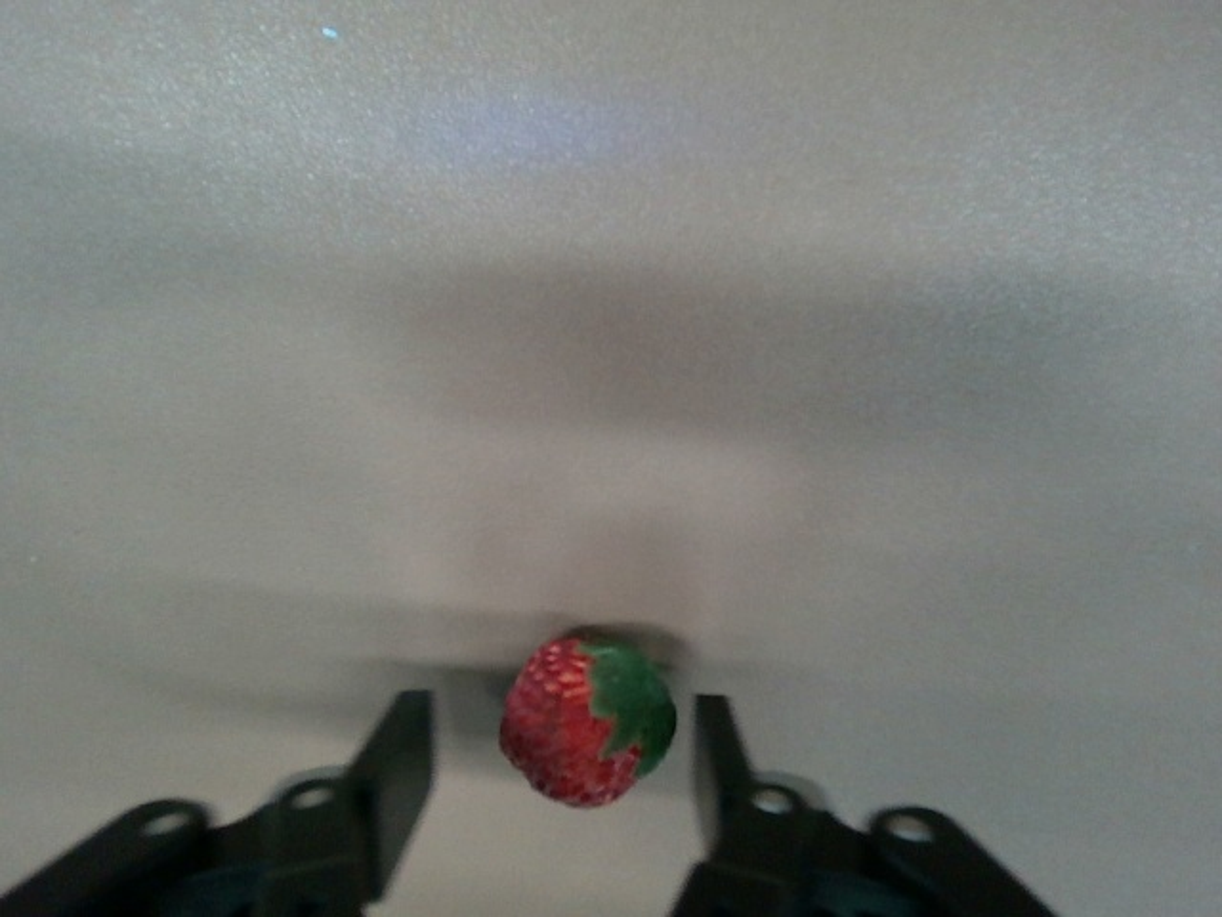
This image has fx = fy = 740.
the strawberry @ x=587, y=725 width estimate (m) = 0.032
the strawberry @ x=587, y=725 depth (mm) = 139
